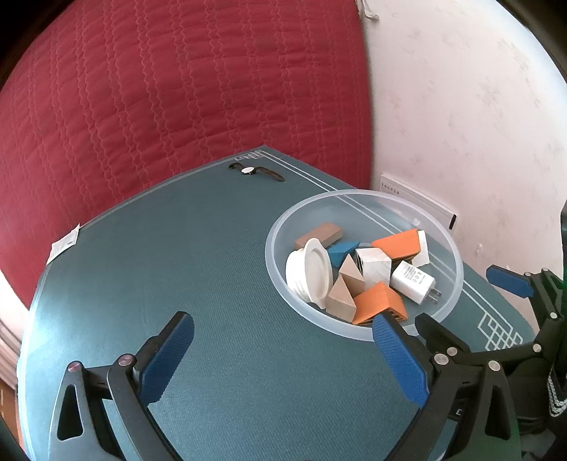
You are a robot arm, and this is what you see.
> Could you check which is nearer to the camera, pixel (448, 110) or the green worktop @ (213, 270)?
the green worktop @ (213, 270)
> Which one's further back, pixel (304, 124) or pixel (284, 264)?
pixel (304, 124)
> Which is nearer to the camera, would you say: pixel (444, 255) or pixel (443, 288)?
pixel (443, 288)
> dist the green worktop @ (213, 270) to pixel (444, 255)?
11.4 inches
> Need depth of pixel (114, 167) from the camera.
17.3 inches
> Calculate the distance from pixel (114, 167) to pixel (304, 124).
23.9 inches
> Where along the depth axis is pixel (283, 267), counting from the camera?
8.4 inches
